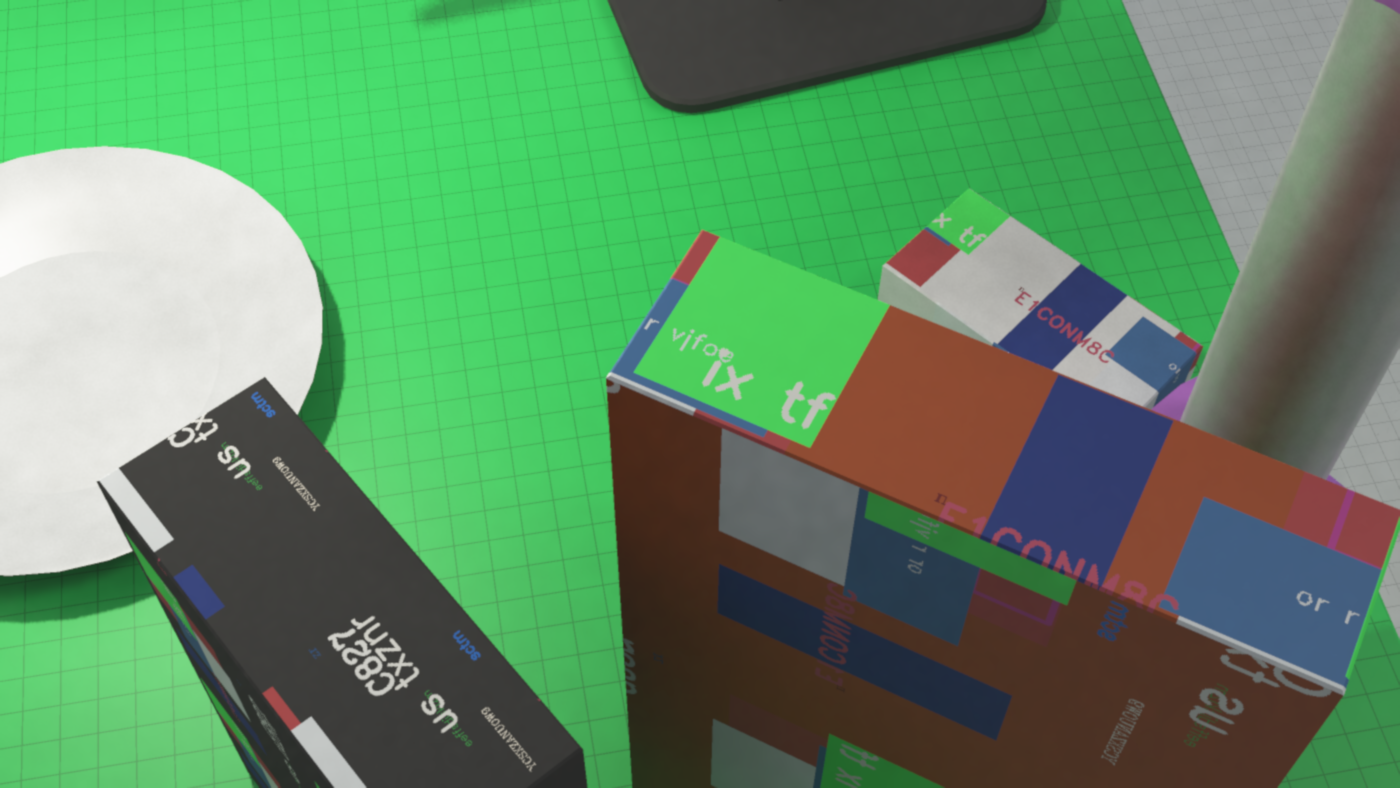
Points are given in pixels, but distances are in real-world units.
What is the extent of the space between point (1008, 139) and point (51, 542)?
488mm

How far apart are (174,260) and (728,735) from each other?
39.4 centimetres

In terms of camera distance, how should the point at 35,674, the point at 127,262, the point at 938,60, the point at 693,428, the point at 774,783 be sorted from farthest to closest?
the point at 938,60 > the point at 127,262 > the point at 35,674 > the point at 774,783 > the point at 693,428

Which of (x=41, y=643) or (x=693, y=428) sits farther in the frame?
(x=41, y=643)

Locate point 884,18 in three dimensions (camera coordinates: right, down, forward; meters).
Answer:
(0.095, -0.194, 0.948)

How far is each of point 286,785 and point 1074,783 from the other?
0.843 feet

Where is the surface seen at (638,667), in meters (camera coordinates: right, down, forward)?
(-0.021, 0.092, 0.614)

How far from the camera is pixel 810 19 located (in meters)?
0.947

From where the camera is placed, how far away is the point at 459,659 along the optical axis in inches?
20.04

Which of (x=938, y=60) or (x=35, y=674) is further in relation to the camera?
(x=938, y=60)

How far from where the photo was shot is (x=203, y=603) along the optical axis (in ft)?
1.699

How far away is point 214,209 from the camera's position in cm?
86.6

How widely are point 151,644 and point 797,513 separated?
382 mm

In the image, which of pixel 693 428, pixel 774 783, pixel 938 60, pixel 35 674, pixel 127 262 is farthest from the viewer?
pixel 938 60

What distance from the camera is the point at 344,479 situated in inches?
21.29

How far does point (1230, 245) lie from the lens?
2003 mm

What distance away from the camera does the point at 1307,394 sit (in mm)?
567

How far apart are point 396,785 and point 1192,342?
419 mm

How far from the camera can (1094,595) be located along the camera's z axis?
445mm

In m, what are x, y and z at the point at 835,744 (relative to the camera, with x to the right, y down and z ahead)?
(0.043, 0.112, 0.587)

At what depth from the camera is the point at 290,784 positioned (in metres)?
0.590

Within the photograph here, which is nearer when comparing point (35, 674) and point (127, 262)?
point (35, 674)

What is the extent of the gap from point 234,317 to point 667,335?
1.366 feet
